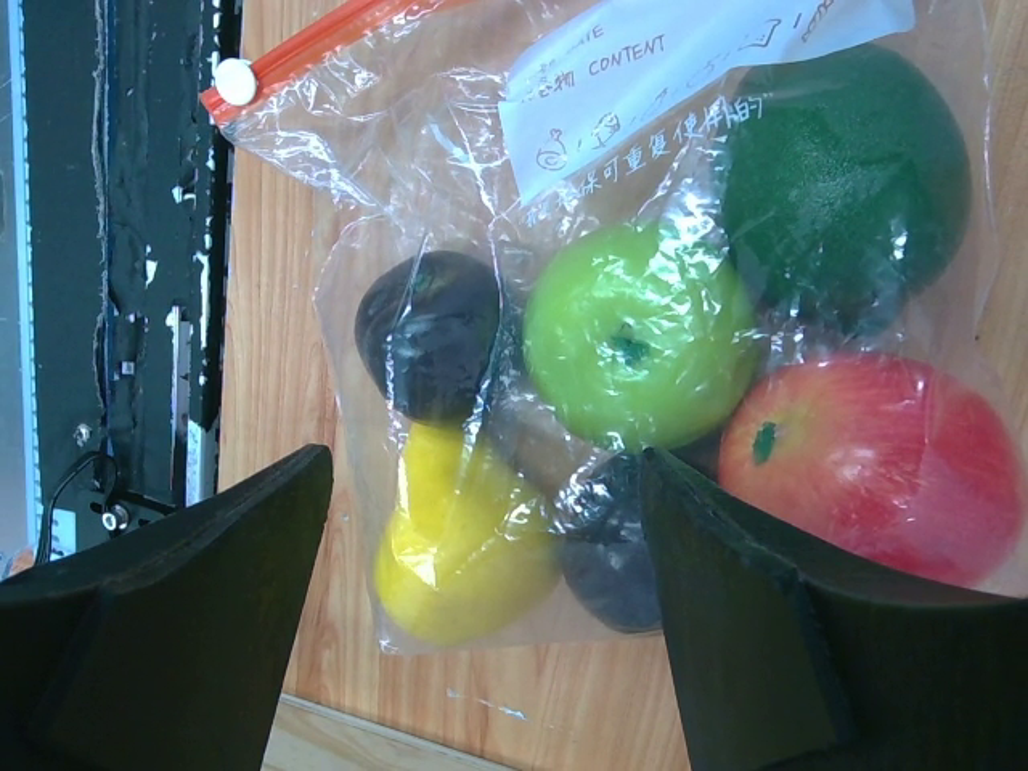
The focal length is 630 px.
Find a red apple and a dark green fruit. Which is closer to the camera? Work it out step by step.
Red apple: pixel (864, 448), depth ≈ 16.4 cm
Dark green fruit: pixel (426, 325), depth ≈ 21.3 cm
Comparison: 16.4 < 21.3
Closer: red apple
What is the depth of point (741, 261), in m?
0.179
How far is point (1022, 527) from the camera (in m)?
0.169
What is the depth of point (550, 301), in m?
0.193
